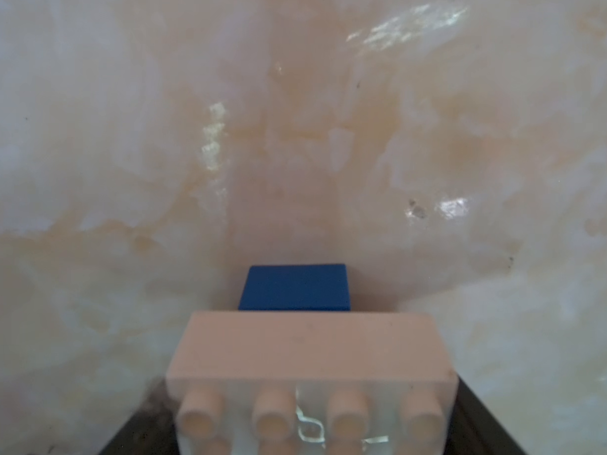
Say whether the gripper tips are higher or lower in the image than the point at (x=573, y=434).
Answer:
Higher.
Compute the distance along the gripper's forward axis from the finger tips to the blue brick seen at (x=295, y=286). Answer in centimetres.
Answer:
Around 1.6 cm.
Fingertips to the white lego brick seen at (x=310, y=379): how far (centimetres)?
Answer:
Around 3.1 cm.
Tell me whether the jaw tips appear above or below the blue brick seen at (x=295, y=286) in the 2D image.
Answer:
Below.
